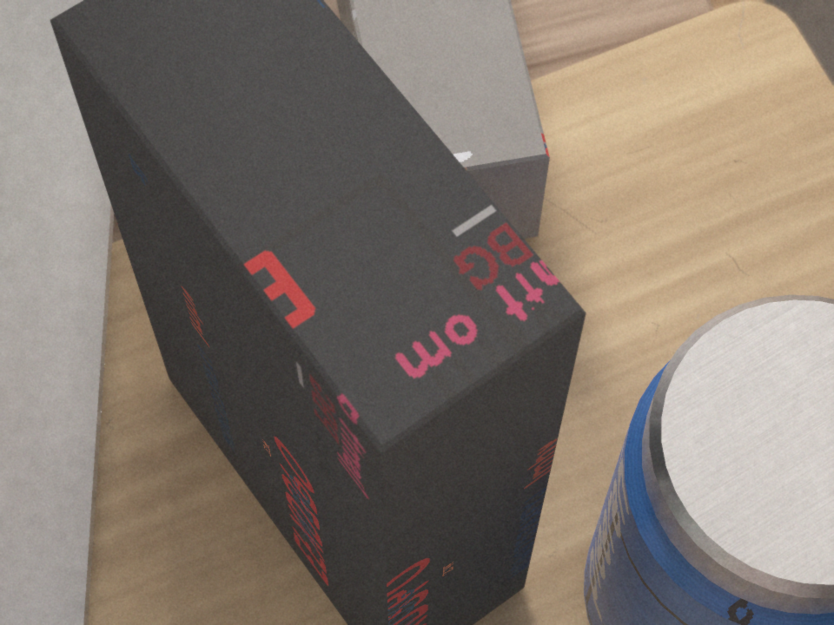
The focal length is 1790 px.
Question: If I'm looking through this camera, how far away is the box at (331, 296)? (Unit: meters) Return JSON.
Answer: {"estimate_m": 0.280}

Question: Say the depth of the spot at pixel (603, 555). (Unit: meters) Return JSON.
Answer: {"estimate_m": 0.384}

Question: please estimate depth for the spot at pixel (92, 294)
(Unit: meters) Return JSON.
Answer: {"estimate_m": 0.455}

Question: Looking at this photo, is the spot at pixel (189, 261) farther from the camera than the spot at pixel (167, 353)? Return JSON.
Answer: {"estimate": false}

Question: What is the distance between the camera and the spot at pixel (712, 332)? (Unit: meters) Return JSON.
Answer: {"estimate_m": 0.334}

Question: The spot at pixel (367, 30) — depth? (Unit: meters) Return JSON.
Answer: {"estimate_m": 0.442}

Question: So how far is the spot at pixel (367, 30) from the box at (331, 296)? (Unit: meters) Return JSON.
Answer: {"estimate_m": 0.176}

